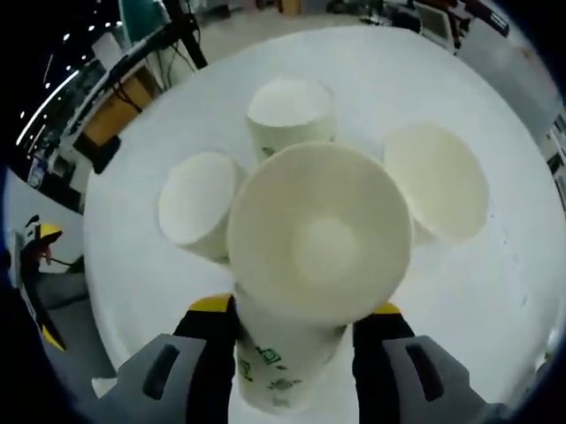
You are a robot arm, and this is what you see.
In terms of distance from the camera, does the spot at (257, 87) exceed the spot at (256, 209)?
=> yes
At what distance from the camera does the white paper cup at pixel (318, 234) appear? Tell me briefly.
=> Depth: 7.1 centimetres.
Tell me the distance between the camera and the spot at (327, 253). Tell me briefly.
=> Roughly 6.9 centimetres.
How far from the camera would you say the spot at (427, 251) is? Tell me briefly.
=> Looks like 13.2 centimetres.
